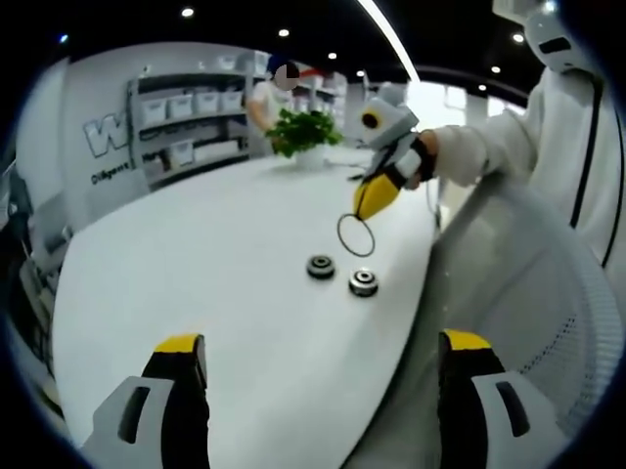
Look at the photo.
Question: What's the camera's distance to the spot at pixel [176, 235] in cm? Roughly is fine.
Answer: ~42 centimeters

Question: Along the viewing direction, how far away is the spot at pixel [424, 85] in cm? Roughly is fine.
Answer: ~365 centimeters

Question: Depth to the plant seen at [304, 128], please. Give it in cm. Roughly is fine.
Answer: ~82 centimeters

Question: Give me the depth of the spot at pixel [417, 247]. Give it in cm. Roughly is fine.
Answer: ~38 centimeters

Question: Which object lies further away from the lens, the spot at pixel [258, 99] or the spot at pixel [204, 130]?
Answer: the spot at pixel [204, 130]

